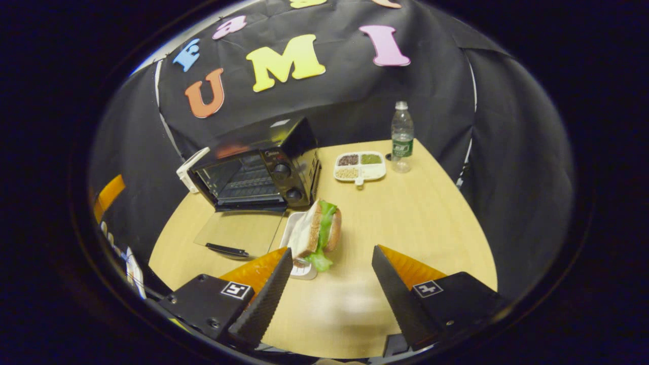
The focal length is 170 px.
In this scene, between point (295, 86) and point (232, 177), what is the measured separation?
1.655 ft

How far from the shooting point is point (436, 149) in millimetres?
674

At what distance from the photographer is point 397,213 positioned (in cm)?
33.5

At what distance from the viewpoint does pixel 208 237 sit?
39.5cm

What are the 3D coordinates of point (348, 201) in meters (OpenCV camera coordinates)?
(0.053, 0.042, 0.404)

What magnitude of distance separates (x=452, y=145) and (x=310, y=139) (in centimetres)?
72.0

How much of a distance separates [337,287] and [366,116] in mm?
694

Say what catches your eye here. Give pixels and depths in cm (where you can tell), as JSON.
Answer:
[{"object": "water bottle", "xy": [402, 136]}, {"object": "divided snack dish", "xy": [359, 166], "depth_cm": 49.2}, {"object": "white tray", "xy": [305, 271], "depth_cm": 23.9}, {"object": "bench", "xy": [431, 223], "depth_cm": 28.6}, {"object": "electric oven", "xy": [263, 165]}, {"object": "sandwich", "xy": [319, 234], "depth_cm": 20.8}]

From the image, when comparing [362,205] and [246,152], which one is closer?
[246,152]

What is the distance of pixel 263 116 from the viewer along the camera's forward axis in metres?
0.69

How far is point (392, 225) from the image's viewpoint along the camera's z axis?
0.31m

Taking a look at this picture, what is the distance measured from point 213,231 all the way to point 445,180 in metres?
0.72

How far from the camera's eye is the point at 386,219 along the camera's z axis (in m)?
0.33

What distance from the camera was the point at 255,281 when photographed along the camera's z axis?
83mm

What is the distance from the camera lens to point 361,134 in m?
0.70

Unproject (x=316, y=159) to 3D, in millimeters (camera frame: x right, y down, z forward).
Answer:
(-33, -96, 517)

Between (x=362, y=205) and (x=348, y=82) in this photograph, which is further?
(x=348, y=82)

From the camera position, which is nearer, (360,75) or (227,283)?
(227,283)
